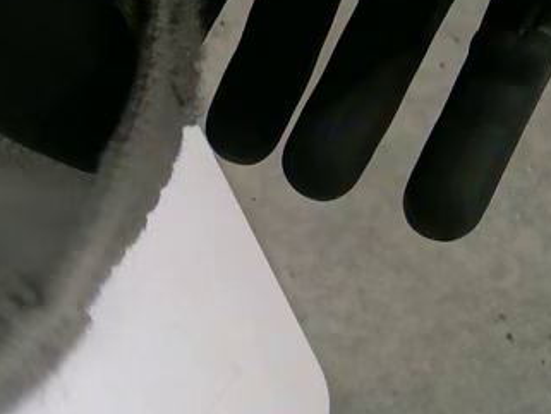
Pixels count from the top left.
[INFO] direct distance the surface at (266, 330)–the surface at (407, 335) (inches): 6.4
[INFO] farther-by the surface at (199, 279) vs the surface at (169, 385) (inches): 4.3
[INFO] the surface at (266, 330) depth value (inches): 27.7
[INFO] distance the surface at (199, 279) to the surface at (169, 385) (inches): 5.2
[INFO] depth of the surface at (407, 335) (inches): 29.7
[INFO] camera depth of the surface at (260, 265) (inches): 29.7
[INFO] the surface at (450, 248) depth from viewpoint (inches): 28.2
